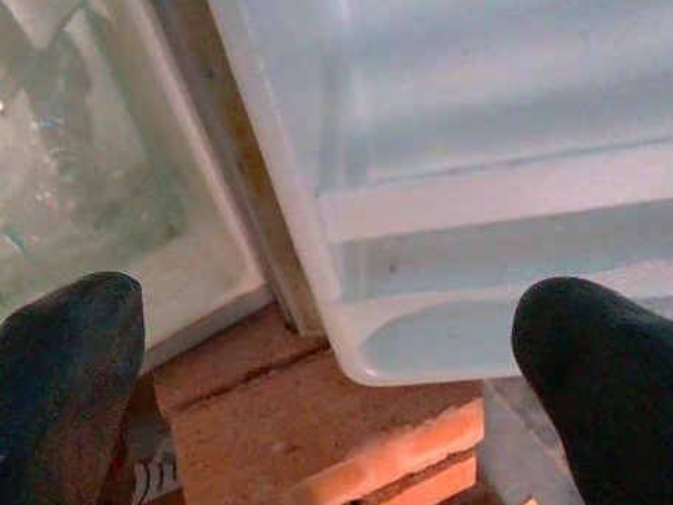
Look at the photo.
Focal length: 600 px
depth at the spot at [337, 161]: 0.26 metres.
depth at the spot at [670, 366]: 0.07 metres.
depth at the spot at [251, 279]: 0.45 metres.
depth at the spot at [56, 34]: 0.38 metres.
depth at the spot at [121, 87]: 0.42 metres.
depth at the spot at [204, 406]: 0.44 metres.
